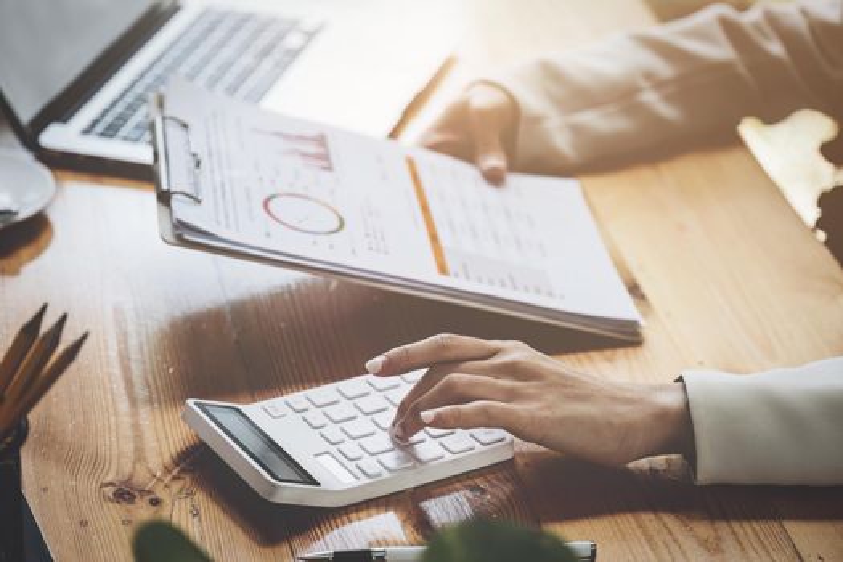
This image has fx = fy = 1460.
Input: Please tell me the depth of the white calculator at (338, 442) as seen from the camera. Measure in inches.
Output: 28.2
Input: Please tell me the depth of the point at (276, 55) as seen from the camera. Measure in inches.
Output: 41.1
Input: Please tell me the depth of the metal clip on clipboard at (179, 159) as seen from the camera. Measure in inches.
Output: 31.4
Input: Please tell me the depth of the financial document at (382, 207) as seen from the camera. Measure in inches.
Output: 32.9
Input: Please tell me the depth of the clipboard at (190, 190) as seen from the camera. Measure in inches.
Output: 30.4
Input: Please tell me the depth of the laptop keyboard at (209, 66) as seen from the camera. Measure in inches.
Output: 40.2
